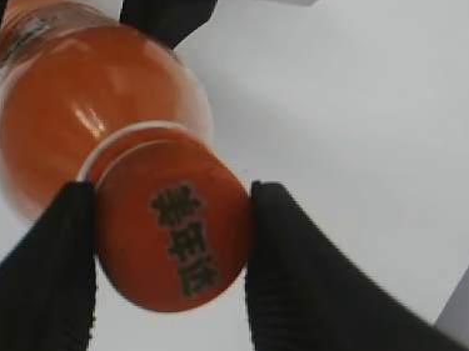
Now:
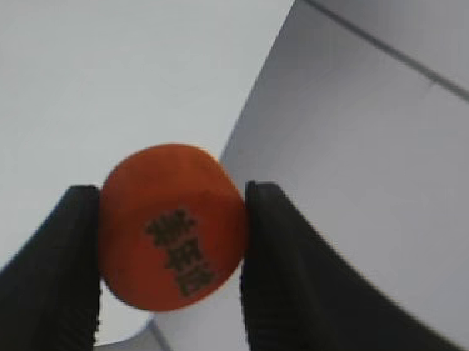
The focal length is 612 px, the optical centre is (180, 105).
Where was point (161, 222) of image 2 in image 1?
moved
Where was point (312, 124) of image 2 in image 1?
out of view
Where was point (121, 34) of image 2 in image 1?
out of view
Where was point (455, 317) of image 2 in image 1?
out of view
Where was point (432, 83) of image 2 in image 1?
out of view
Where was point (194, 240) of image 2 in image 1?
moved
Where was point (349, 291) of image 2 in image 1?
on the gripper
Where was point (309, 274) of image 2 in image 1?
on the gripper
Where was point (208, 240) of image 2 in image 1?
moved
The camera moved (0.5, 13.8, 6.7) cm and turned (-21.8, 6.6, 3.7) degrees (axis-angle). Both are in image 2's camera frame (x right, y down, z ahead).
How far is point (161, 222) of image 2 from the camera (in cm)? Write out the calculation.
Match in image 1: it moved, so can't triangulate
Depth by eye ≈ 10.4 cm
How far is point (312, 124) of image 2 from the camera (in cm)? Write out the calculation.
Match in image 1: out of view, so can't triangulate
Depth by eye ≈ 62.1 cm
